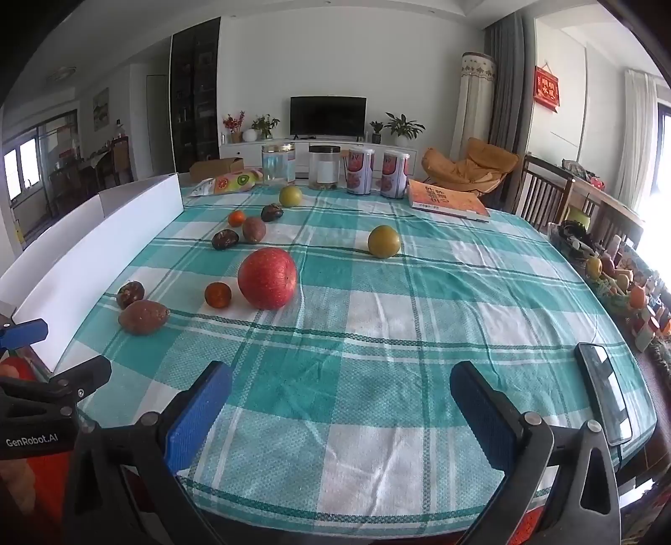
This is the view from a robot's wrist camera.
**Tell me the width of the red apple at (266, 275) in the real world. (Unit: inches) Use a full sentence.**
Side to side, the width of the red apple at (266, 275) is about 2.5 in.

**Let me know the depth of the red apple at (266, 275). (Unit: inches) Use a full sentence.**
The image puts the red apple at (266, 275) at a depth of 9.7 in.

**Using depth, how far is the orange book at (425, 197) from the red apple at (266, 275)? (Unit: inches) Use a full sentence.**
The direct distance between the orange book at (425, 197) and the red apple at (266, 275) works out to 18.6 in.

